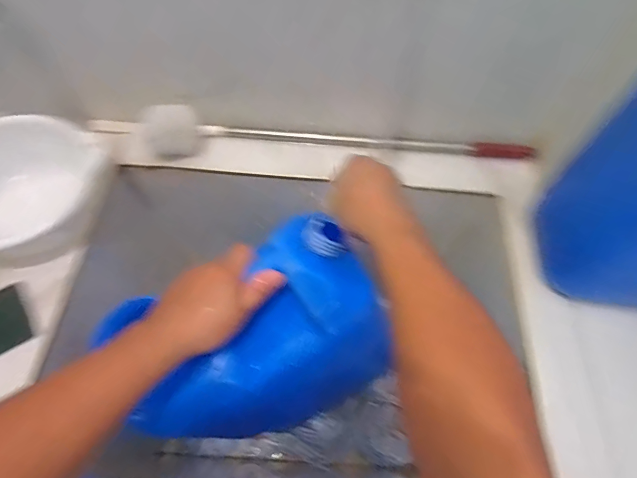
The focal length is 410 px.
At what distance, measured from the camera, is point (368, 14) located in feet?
1.937

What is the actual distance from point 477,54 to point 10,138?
25.99 inches

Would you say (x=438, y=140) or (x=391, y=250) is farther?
(x=438, y=140)

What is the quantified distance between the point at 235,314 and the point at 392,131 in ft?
1.371

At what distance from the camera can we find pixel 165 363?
1.157ft

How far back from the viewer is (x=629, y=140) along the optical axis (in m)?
0.523

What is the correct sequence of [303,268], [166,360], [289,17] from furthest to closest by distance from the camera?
1. [289,17]
2. [303,268]
3. [166,360]

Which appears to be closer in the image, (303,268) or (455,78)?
(303,268)

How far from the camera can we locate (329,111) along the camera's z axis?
2.143 ft

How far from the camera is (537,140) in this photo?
632 millimetres

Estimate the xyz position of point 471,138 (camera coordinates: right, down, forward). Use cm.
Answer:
(24.5, -16.1, 65.0)

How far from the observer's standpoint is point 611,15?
0.541 meters

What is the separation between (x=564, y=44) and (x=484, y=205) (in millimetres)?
249

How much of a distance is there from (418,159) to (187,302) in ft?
1.428

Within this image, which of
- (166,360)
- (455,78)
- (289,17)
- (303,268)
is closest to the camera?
(166,360)

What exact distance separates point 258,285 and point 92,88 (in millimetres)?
405

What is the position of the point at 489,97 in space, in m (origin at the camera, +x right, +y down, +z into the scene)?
(0.266, -0.219, 0.629)

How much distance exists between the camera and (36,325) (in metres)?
0.489

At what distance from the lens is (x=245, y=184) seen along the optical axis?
61.4 centimetres

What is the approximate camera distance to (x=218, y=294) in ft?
1.274

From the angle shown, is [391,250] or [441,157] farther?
[441,157]

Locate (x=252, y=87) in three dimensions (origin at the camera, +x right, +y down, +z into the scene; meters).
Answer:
(-0.097, -0.225, 0.602)

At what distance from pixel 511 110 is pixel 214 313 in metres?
0.540
